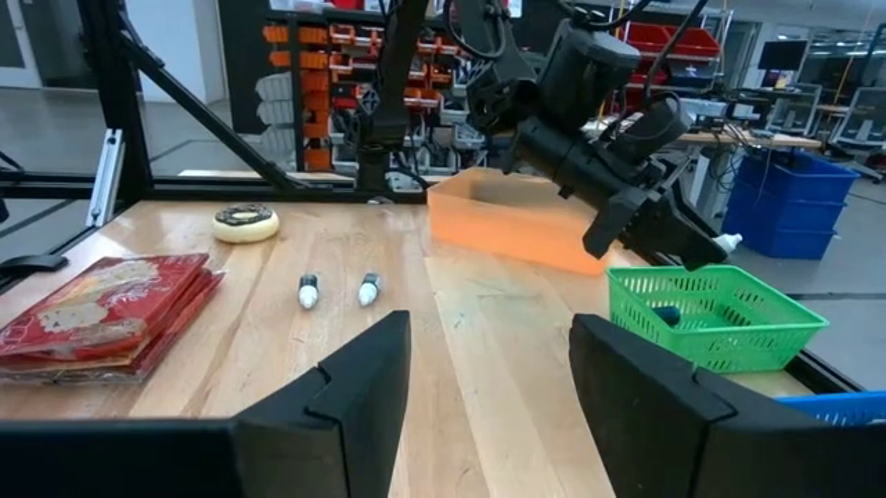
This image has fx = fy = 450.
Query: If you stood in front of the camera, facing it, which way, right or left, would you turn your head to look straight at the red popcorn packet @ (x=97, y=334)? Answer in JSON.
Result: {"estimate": "right"}
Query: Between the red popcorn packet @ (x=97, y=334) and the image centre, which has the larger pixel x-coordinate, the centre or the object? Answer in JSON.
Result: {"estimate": "the centre"}
